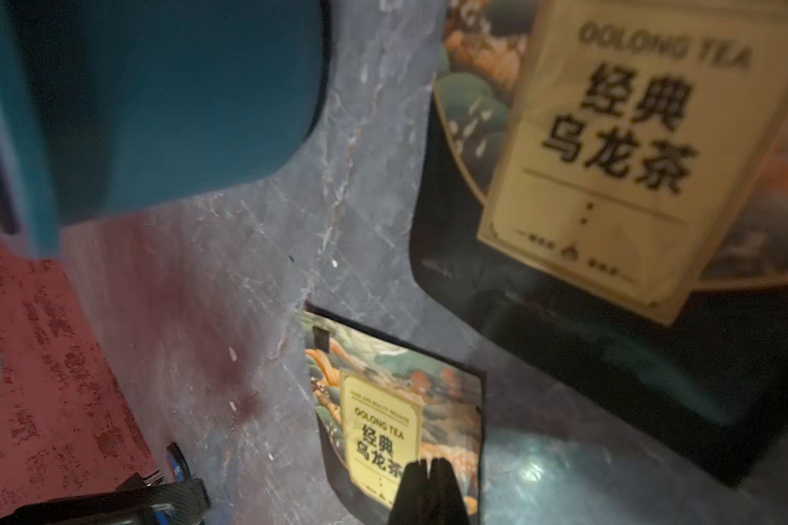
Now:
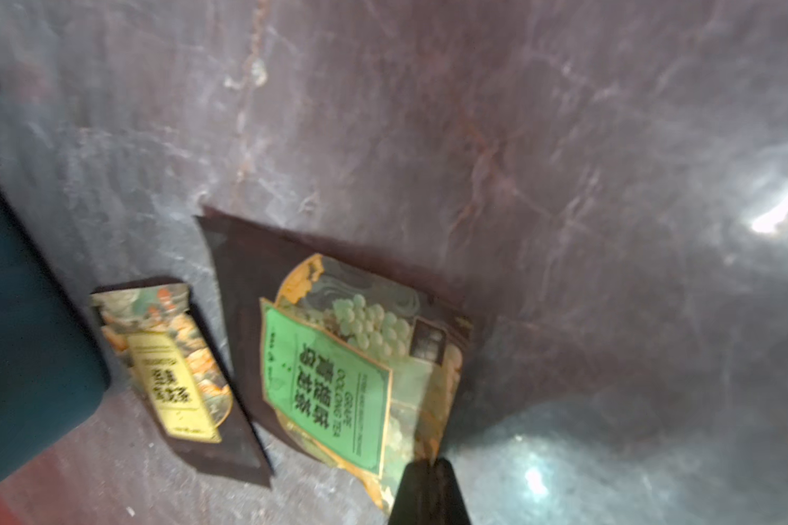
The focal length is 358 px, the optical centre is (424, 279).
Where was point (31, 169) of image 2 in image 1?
out of view
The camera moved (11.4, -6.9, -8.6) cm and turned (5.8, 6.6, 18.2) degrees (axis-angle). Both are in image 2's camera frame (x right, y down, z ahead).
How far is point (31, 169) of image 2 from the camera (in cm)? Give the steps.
Same point in image 1: out of view, so can't triangulate
Depth by eye ≈ 14.5 cm
